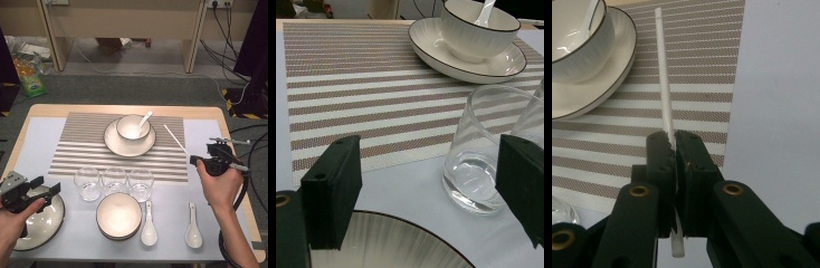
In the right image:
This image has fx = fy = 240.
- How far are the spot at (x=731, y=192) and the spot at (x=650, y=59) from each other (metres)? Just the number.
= 0.258
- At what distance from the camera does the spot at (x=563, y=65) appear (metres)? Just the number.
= 0.228
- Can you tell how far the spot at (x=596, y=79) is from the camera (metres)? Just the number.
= 0.288
